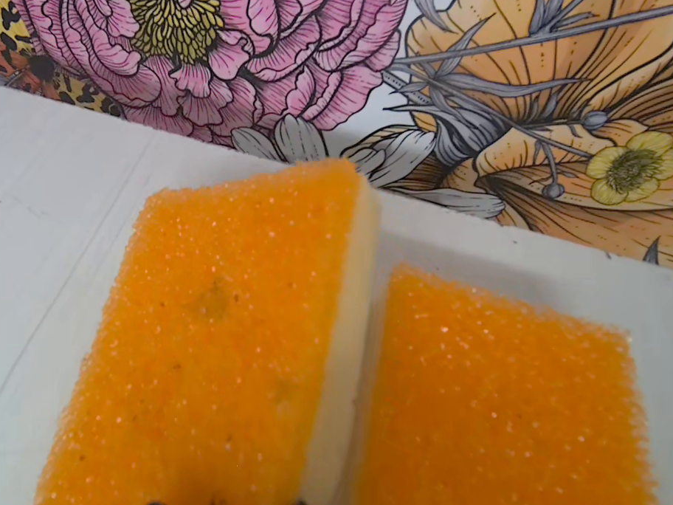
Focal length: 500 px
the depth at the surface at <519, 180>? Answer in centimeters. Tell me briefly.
45.5 cm from the camera.
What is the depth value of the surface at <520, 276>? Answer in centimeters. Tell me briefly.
20.0 cm.
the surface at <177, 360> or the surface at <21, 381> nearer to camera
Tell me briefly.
The surface at <177, 360> is nearer the lens.
